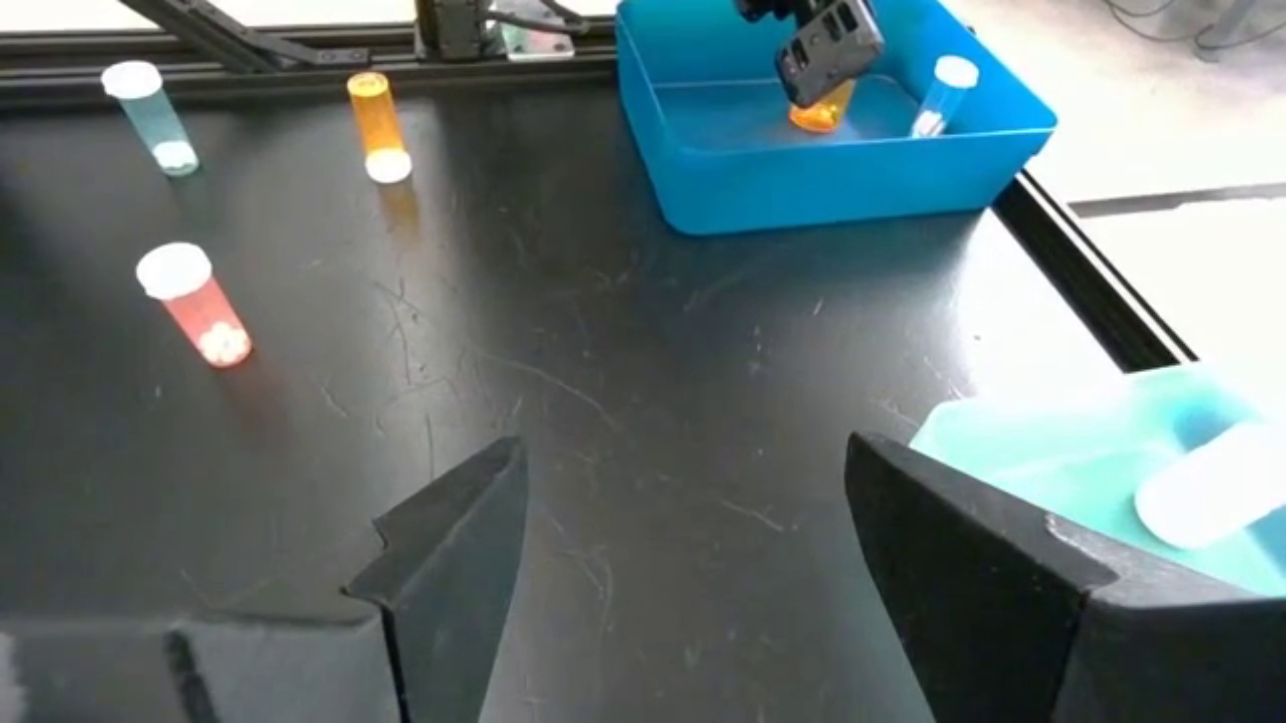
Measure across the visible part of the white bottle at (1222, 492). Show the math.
Real span ≈ 3.7 cm
Endpoints: (1197, 449), (1242, 527)
Span in the image = sqrt((1242 - 1197)^2 + (527 - 449)^2) = 90 px
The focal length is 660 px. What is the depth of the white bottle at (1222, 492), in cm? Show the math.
Depth = focal length * real span / span in the image = 660 * 3.7 / 90 = 27.1 cm
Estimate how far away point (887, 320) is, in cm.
37.9
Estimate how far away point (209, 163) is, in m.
0.42
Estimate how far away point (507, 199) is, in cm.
41.8
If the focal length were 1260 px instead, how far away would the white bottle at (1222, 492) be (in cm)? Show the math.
Depth = focal length * real span / span in the image = 1260 * 3.7 / 90 = 51.8 cm
